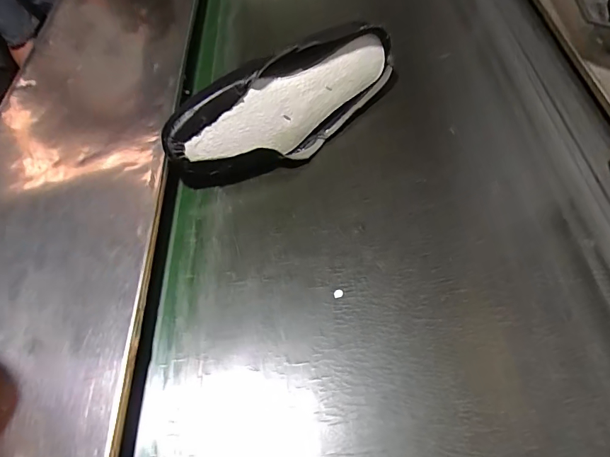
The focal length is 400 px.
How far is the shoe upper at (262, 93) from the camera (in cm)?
44.4
